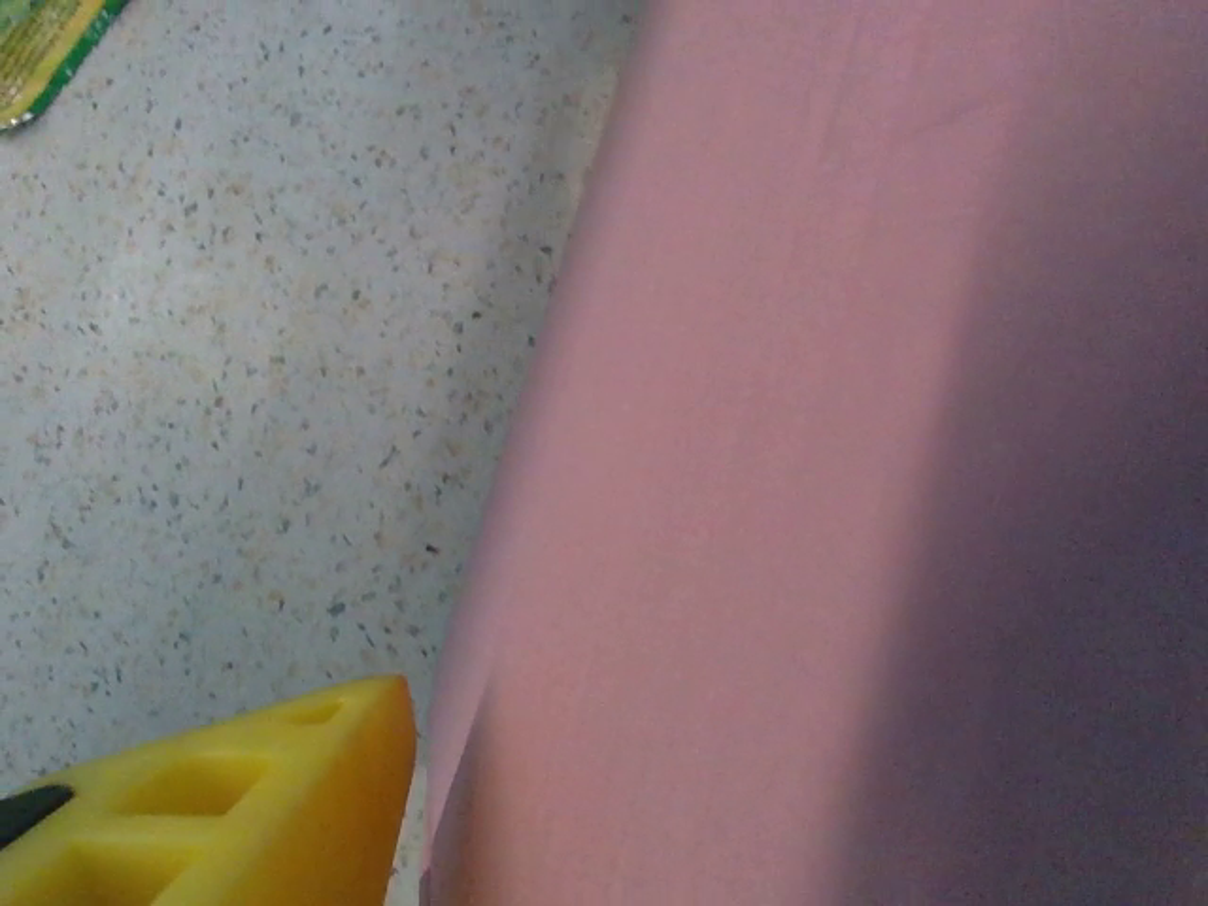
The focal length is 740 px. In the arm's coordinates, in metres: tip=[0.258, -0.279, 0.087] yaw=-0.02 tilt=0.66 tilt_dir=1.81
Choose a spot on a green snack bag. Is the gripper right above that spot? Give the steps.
Green snack bag: at (48, 36)
Going straight down, the gripper lands at: (681, 658)
Offset right in the image ≈ -0.187 m
Offset up in the image ≈ 0.176 m
Image right, in the arm's axes = (cos(yaw), sin(yaw)) = (cos(-0.02), sin(-0.02)) = (1.000, -0.020)
Image up, in the arm's axes = (-sin(yaw), cos(yaw)) = (0.020, 1.000)
Move = offset right × image right + offset up × image up = -0.187 × (1.000, -0.020) + 0.176 × (0.020, 1.000) = (-0.183, 0.180) m
New position = tip + move = (0.258, -0.279) + (-0.183, 0.180) = (0.075, -0.099) m
Length of the move = √((-0.183)² + 0.180²) = 0.257 m
Lined up (within 0.02 m)? 0.257 ≥ 0.02, so no
